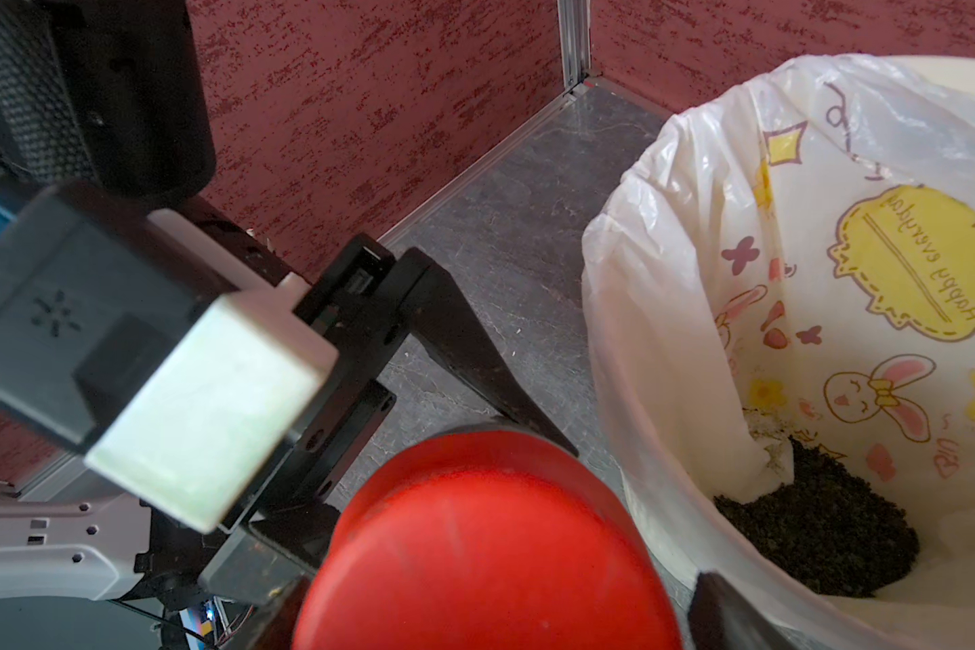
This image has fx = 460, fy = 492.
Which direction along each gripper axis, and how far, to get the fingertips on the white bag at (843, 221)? 189 mm right, 33 mm up, 194 mm forward
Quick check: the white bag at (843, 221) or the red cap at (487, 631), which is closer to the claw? The red cap
